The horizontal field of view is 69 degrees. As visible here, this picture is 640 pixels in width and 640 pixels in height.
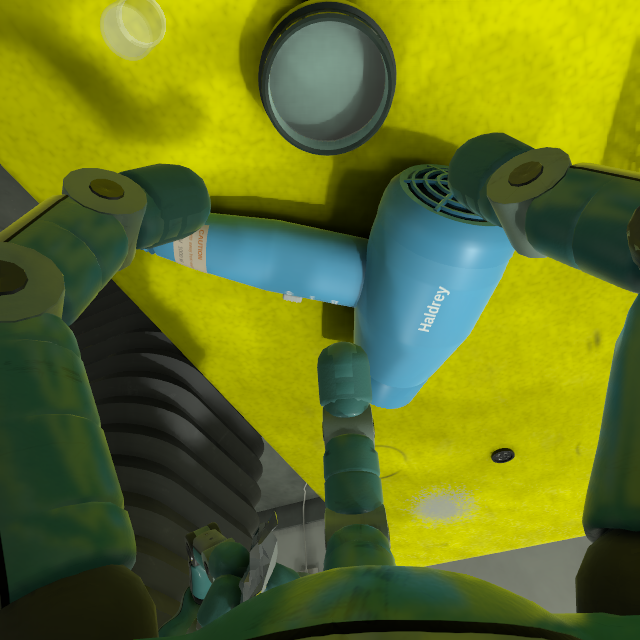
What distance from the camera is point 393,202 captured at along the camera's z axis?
22.5 cm

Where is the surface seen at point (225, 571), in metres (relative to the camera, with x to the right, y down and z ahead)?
(-0.043, 0.115, 0.214)

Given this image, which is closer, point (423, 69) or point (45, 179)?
point (423, 69)

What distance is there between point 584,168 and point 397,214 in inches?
5.48

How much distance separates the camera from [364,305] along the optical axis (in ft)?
0.862

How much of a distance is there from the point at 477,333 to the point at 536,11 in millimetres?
205

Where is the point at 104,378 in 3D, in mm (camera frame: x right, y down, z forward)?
(-265, 72, 576)

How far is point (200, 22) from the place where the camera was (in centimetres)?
21.2

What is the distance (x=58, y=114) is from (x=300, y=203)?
13.2 centimetres

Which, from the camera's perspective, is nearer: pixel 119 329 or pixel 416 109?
pixel 416 109

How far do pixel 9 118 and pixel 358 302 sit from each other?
20.5 cm

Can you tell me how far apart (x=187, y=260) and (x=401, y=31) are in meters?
0.159

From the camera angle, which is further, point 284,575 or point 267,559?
point 284,575

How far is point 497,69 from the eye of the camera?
0.229 metres

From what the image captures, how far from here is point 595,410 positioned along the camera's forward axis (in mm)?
420

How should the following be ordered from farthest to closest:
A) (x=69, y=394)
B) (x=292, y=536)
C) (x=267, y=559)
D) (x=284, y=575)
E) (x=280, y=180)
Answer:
(x=292, y=536) > (x=280, y=180) > (x=284, y=575) > (x=267, y=559) > (x=69, y=394)

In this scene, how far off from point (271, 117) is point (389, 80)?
0.056 metres

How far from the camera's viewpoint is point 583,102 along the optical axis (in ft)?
0.790

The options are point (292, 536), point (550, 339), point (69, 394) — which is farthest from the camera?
point (292, 536)

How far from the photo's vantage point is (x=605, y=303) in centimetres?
33.4

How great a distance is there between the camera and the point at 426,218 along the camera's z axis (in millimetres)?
213

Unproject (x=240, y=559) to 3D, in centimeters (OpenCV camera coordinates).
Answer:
(-3.7, 11.1, 21.7)

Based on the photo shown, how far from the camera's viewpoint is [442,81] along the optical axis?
0.762ft
